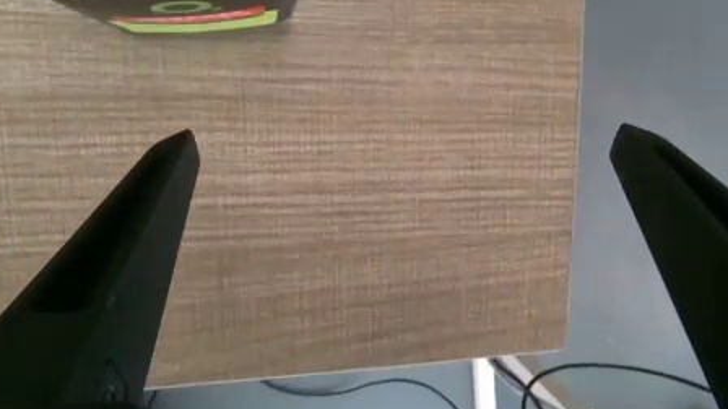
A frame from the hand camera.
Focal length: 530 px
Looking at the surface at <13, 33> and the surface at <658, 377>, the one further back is the surface at <658, 377>.
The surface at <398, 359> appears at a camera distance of 241 mm.
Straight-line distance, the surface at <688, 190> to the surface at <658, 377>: 1351 mm.
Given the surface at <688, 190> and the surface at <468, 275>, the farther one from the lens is the surface at <468, 275>.
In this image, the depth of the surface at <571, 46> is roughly 233 mm.
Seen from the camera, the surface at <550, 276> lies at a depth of 251 mm.
